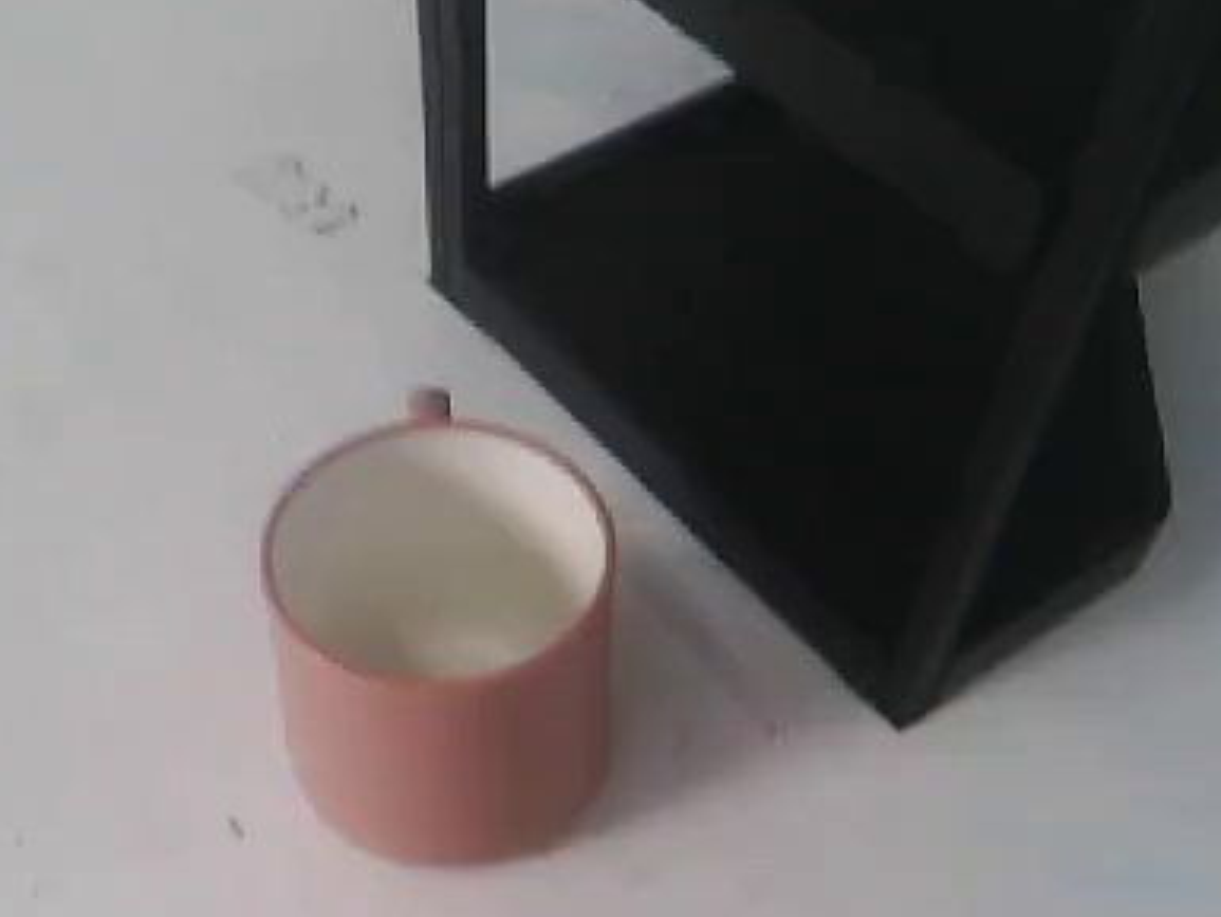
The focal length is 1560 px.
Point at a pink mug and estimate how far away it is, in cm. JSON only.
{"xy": [439, 563], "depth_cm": 41.0}
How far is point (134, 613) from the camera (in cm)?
45.3
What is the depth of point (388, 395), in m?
0.511
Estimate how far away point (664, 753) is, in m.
0.426
